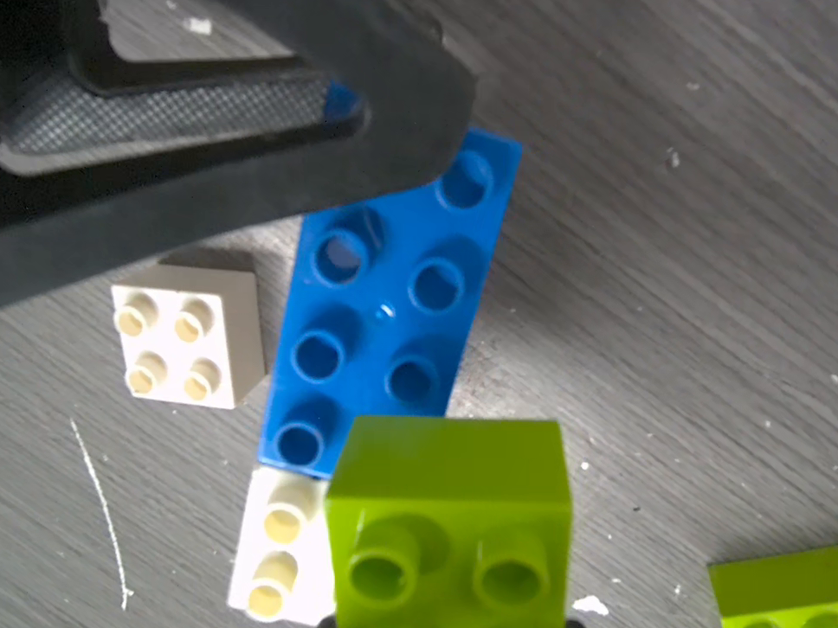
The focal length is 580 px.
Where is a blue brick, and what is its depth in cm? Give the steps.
Pixel: (394, 257)
Endpoints: (294, 275), (471, 325)
Apparent span = √((471 - 294)² + (325 - 275)²) = 184 px
True span ≈ 2.9 cm
Distance = focal length · true span / apparent span = 580 · 2.9 / 184 = 9.1 cm
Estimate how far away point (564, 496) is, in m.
0.070
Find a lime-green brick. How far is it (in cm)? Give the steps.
Pixel: (446, 495)
Endpoints: (338, 624), (564, 624)
Apparent span = 564 - 338 = 226 px
True span ≈ 2.9 cm
Distance = focal length · true span / apparent span = 580 · 2.9 / 226 = 7.4 cm
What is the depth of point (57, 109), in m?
0.097
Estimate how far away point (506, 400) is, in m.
0.165
